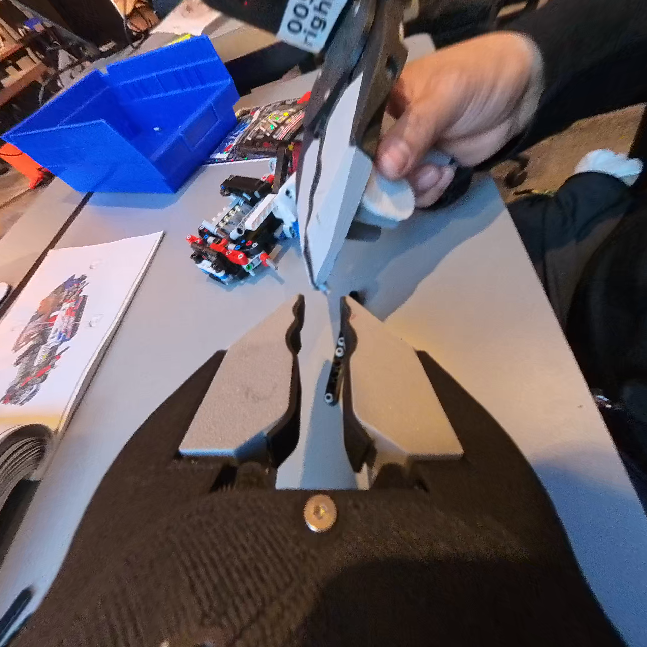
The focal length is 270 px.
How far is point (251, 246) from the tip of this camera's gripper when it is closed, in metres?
0.119

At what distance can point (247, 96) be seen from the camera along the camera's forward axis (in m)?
0.502

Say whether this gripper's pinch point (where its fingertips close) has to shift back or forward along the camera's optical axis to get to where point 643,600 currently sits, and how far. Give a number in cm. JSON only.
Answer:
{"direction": "back", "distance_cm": 4.5}

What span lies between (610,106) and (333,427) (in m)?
0.315

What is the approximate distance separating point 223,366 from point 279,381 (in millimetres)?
20

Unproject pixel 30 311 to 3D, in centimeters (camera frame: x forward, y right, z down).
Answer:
(33.1, -35.7, -1.5)

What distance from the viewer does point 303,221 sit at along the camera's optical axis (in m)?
0.156

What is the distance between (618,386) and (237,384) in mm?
244

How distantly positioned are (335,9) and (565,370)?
244 mm

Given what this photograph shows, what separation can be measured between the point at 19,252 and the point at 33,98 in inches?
76.29

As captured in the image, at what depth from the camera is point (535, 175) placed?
3.563 ft

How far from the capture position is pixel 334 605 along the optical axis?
40 millimetres

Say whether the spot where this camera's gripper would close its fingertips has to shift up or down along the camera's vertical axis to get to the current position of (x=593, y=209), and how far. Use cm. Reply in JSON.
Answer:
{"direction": "up", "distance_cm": 9.8}

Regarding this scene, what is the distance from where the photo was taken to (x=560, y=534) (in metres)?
0.051

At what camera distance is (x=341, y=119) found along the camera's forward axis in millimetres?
137

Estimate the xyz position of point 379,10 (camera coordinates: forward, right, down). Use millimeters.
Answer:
(130, 27, -150)

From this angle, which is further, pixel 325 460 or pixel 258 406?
pixel 325 460

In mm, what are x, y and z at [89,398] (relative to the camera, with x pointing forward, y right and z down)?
(239, -206, 66)

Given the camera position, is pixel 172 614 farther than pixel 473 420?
No

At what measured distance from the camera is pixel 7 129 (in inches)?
55.75

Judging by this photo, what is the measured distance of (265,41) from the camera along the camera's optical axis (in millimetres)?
448

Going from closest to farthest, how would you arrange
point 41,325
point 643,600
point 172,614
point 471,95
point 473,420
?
point 172,614, point 473,420, point 643,600, point 471,95, point 41,325

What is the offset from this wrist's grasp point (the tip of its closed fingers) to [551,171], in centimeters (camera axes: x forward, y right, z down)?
(92.0, 90.2, -58.8)

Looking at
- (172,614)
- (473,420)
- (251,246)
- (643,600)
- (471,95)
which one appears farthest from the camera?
(251,246)

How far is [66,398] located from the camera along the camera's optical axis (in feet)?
0.785

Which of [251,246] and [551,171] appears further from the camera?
[551,171]

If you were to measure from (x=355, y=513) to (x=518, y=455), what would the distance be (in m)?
0.042
